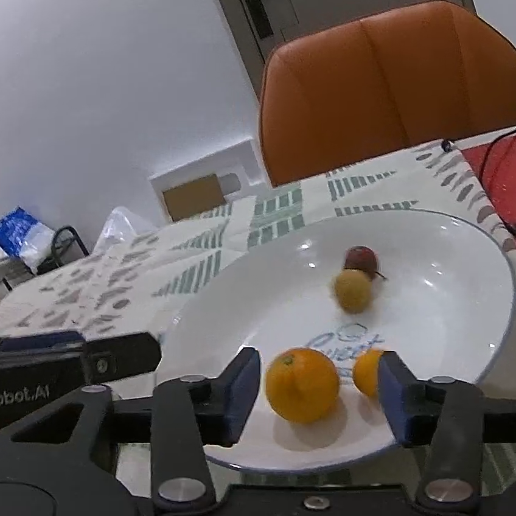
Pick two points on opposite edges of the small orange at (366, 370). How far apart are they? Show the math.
Physical span ≈ 2.2 cm
Edge pixels: (362, 393), (370, 349)
Span in pixels = √((370 − 362)² + (393 − 349)²) = 45 px
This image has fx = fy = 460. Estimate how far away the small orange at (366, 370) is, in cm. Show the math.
Depth = focal length × physical span / span in pixels = 460 × 2.2 / 45 = 22.5 cm
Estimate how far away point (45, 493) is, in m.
0.049
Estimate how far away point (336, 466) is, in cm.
15.9
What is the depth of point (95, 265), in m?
0.541
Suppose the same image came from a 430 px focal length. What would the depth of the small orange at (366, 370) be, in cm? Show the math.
Depth = focal length × physical span / span in pixels = 430 × 2.2 / 45 = 21.0 cm
